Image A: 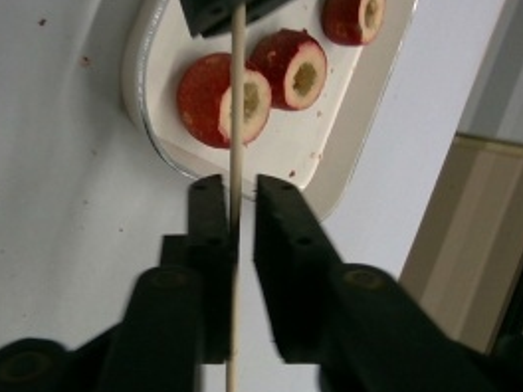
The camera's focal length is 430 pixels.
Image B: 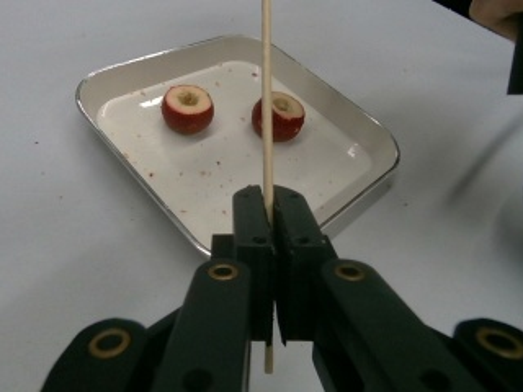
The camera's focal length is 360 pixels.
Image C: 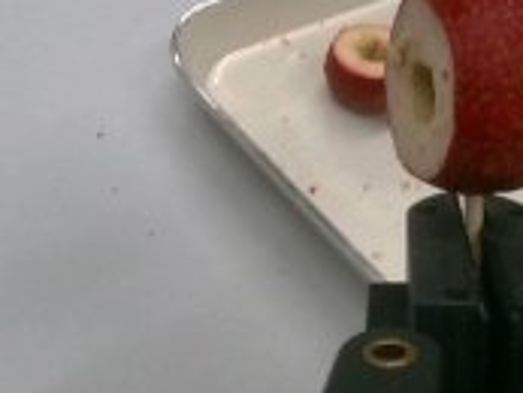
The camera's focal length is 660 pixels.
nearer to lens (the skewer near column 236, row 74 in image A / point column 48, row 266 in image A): The skewer near column 236, row 74 in image A.
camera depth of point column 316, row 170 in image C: 192 millimeters.
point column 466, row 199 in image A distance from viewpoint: 1502 millimeters.
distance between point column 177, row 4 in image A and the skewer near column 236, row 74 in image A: 66 millimeters.
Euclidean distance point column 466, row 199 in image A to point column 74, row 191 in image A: 1556 millimeters.
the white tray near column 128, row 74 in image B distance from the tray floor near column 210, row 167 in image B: 80 millimeters.
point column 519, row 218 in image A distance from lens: 1429 millimeters.
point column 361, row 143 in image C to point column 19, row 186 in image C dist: 95 millimeters.
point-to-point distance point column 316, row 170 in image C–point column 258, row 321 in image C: 50 millimeters.
